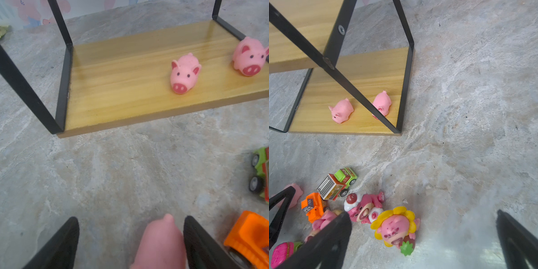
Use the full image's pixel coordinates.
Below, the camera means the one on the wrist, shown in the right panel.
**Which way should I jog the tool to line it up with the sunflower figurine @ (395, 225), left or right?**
Left

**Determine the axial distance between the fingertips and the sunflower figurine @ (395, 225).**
Around 5.5cm

